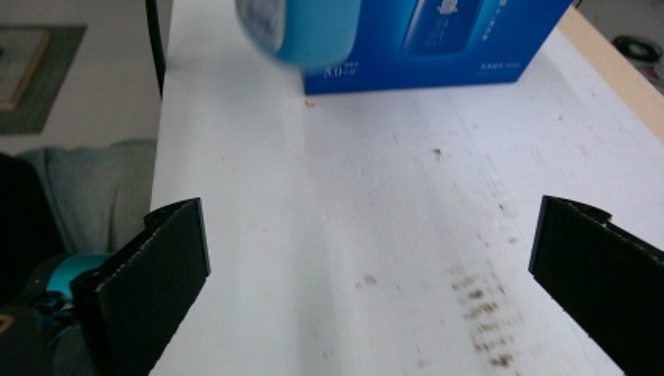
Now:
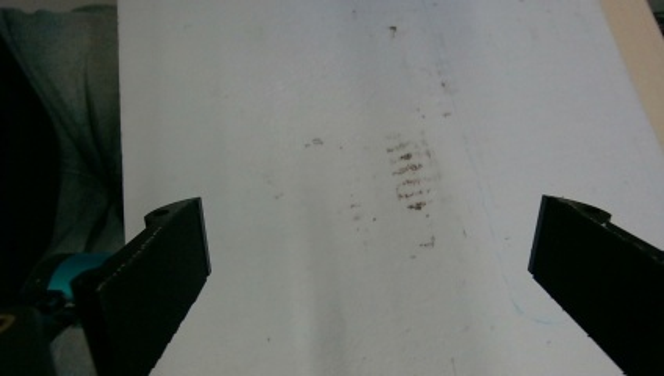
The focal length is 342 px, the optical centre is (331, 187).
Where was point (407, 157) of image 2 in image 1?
[478, 295]
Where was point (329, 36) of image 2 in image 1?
[372, 162]
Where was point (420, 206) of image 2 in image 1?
[505, 360]
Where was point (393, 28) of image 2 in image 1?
[438, 152]
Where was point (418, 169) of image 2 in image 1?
[494, 311]
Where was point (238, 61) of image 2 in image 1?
[277, 192]
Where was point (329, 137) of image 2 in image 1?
[383, 273]
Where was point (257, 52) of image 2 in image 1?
[297, 181]
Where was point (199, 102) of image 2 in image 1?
[234, 238]
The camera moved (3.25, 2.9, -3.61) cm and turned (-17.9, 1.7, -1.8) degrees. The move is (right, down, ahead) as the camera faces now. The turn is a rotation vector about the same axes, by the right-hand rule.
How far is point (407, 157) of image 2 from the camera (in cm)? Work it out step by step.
Same point in image 1: (478, 295)
Lens distortion: small
With the camera's turn undone = (478, 295) rotated by (17.9, -1.7, 1.8) degrees = (458, 188)
Shift in x = 458 - 407 = 51 px
Pixels from centre = 458 - 331 = 127 px
Depth = (focal length * move right - pixels from centre * move ahead) / shift = (342 * 3.25 - 127 * (-3.61)) / 51 = (1111.5 - (-458.47)) / 51 = 1569.97 / 51 = 30.8 cm
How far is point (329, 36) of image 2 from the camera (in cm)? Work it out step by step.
Same point in image 1: (372, 162)
Lens distortion: small
With the camera's turn undone = (372, 162) rotated by (17.9, -1.7, 1.8) degrees = (367, 50)
Shift in x = 367 - 329 = 38 px
Pixels from centre = 367 - 331 = 36 px
Depth = (focal length * move right - pixels from centre * move ahead) / shift = (342 * 3.25 - 36 * (-3.61)) / 38 = (1111.5 - (-129.96)) / 38 = 1241.46 / 38 = 32.7 cm
